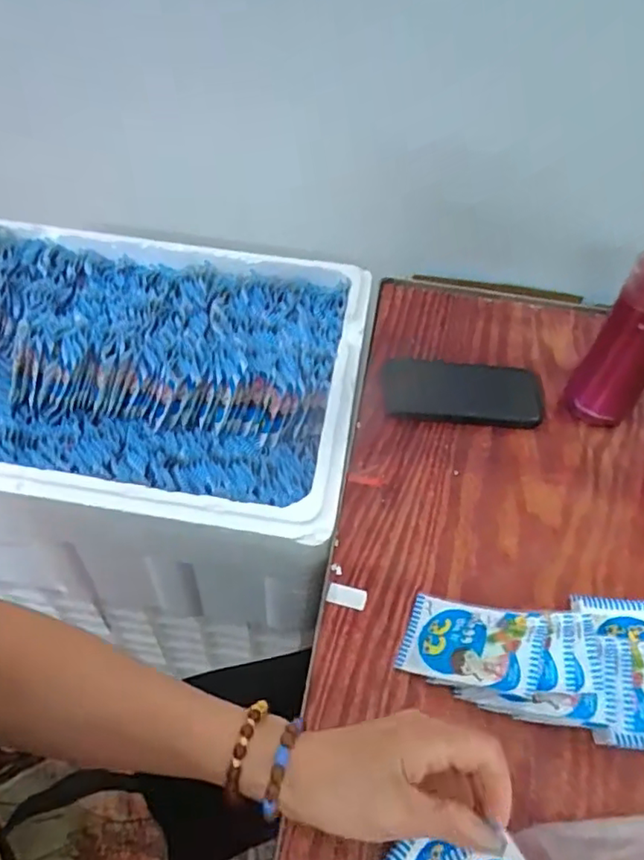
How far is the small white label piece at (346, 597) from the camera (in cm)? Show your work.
Edges: (326, 591), (366, 602)
Physical size ≈ 3.5 cm
Size in pixels = √((366 - 326)² + (602 - 591)²) = 41 px
Focal length ≈ 570 px
Distance from the camera = focal length · physical size / size in pixels = 570 · 3.5 / 41 = 48.7 cm
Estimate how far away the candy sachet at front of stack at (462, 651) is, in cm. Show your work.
Edges: (403, 635), (541, 658)
Physical size ≈ 10.8 cm
Size in pixels = √((541 - 403)² + (658 - 635)²) = 140 px
Distance from the camera = focal length · physical size / size in pixels = 570 · 10.8 / 140 = 44.0 cm
